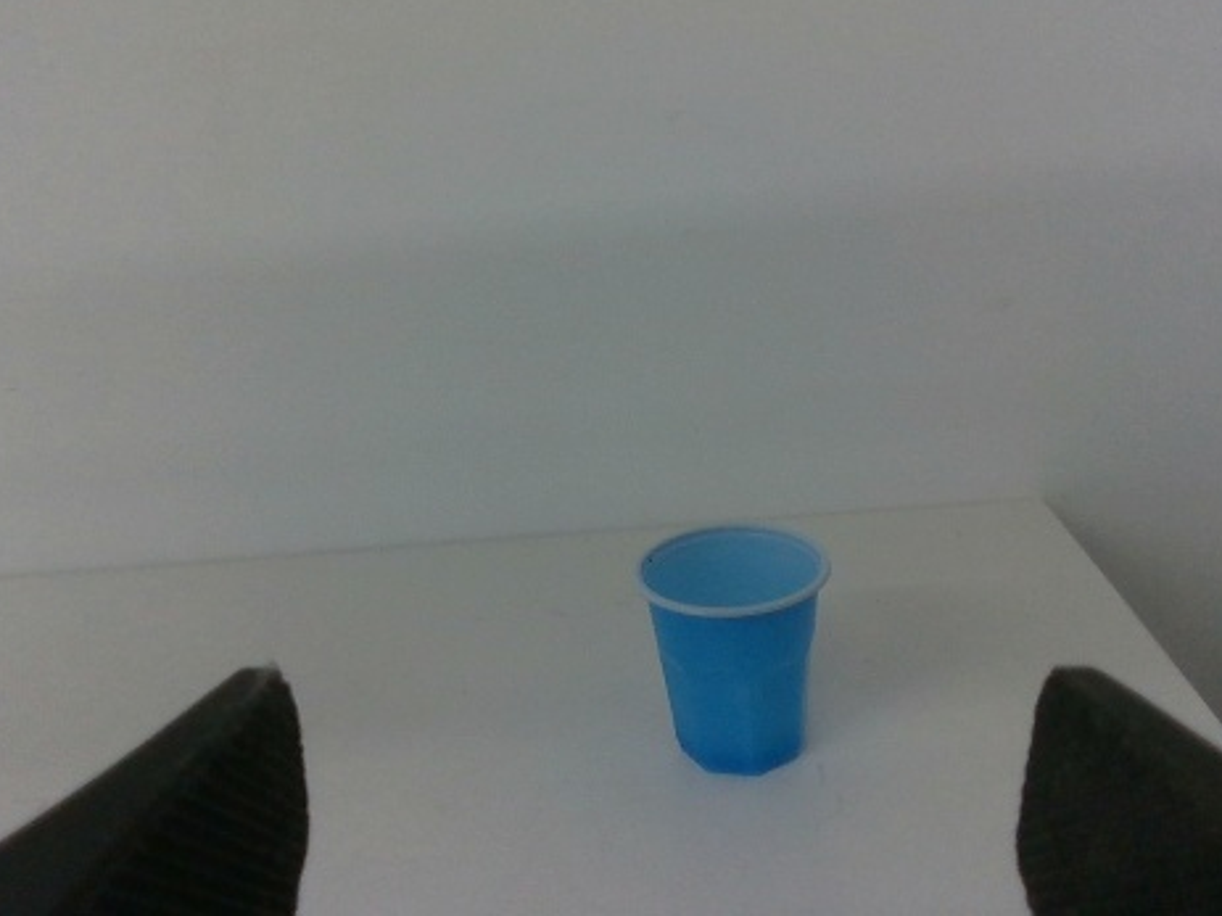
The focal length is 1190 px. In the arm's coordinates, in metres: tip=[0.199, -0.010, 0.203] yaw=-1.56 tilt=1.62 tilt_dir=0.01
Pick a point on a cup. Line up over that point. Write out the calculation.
Cup: pixel (735, 650)
Going straight down, the gripper lands: below the image
Error right in the image ≈ 0.027 m
Error up in the image ≈ 0.268 m
Image right, in the arm's axes = (cos(yaw), sin(yaw)) = (cos(-1.56), sin(-1.56)) = (0.011, -1.000)
Image up, in the arm's axes = (-sin(yaw), cos(yaw)) = (1.000, 0.011)
Move = error right × image right + error up × image up = 0.027 × (0.011, -1.000) + 0.268 × (1.000, 0.011) = (0.268, -0.024) m
New position = tip + move = (0.199, -0.010) + (0.268, -0.024) = (0.467, -0.034) m
Length of the move = √(0.268² + (-0.024)²) = 0.269 m
Lined up already (within 0.02 m)? 0.269 ≥ 0.02, so no
